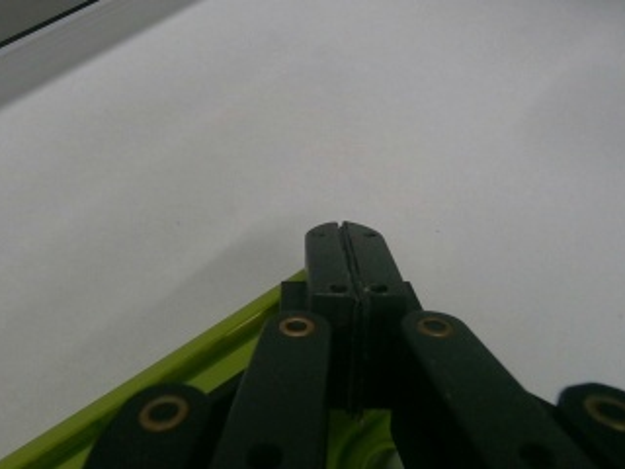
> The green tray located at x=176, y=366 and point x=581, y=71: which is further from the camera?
Given the green tray located at x=176, y=366 and point x=581, y=71, the farther one from the lens is point x=581, y=71.
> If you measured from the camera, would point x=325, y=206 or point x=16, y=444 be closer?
Of point x=325, y=206 and point x=16, y=444, nearest the camera position is point x=16, y=444.
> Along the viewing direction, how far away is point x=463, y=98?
The distance between the lens and point x=463, y=98 is 15.9 centimetres.
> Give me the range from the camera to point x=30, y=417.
The camera is separated from point x=30, y=417 by 9.4 centimetres.
